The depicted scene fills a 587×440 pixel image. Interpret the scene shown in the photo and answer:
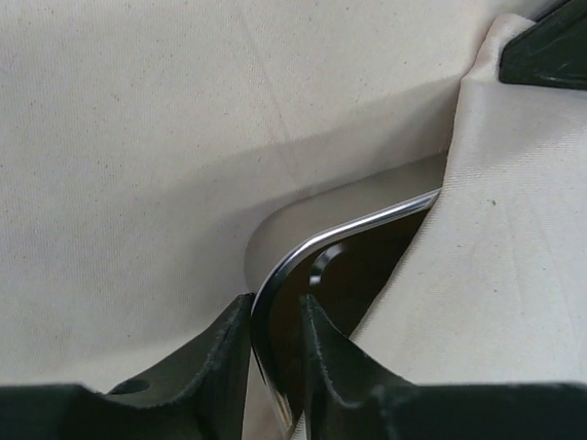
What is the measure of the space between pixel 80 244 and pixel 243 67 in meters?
0.079

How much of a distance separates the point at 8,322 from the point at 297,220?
10.4 cm

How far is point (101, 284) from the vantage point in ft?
0.456

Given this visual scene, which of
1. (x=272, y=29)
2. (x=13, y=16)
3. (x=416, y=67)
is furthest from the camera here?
(x=416, y=67)

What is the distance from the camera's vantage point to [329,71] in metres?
0.140

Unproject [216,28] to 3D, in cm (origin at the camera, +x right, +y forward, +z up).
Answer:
(-2.4, 12.4, 5.9)

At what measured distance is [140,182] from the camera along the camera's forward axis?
13.2cm

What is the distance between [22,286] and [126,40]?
85 mm

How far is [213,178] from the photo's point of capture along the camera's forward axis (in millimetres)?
139

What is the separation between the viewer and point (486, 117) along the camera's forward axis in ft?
0.538

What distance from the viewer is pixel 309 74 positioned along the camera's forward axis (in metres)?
0.138

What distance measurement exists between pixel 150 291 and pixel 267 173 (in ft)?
0.199

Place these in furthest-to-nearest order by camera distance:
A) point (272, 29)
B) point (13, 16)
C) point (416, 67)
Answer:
point (416, 67) → point (272, 29) → point (13, 16)

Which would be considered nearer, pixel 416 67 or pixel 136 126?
pixel 136 126

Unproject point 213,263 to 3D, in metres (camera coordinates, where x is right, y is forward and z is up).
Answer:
(-0.030, 0.150, -0.016)

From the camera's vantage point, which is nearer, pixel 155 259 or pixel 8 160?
pixel 8 160

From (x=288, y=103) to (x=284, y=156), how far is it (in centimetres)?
1.9

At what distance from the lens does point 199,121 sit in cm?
13.2

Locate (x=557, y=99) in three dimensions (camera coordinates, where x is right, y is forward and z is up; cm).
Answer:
(11.5, 17.2, 5.3)

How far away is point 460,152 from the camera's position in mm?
162

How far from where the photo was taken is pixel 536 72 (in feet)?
0.491
